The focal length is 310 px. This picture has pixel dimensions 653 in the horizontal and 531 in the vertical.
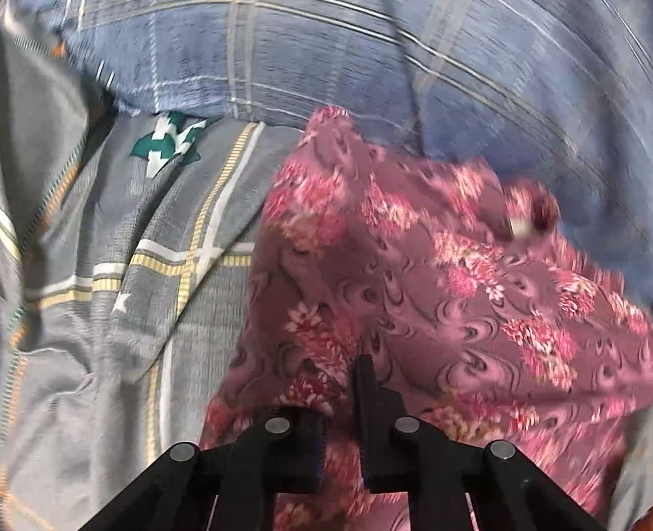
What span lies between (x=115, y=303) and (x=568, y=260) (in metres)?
0.39

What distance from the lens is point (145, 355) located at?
156 mm

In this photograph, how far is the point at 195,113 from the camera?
23.9 centimetres

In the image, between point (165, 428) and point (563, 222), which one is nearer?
point (165, 428)

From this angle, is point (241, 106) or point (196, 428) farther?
point (241, 106)

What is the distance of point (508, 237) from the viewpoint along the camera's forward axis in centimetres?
22.6

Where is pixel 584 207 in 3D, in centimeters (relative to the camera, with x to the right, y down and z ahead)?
(27.7, -7.0, 24.5)

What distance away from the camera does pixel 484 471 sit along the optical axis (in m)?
0.06

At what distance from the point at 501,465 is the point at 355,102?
24.3cm

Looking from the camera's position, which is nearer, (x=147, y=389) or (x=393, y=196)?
(x=147, y=389)

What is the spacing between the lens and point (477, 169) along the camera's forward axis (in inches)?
9.40

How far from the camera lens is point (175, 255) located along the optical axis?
0.592 ft

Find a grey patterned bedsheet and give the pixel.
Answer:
(79,333)

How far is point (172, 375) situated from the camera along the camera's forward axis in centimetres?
15.7

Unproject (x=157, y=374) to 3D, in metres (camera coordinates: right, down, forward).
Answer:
(-0.102, 0.062, 0.156)

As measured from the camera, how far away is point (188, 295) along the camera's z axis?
0.569 feet

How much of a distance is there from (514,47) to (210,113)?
0.838ft

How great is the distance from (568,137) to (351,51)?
0.643ft

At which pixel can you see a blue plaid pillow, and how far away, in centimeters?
(356,45), 17.7 centimeters

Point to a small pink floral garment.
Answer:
(432, 297)
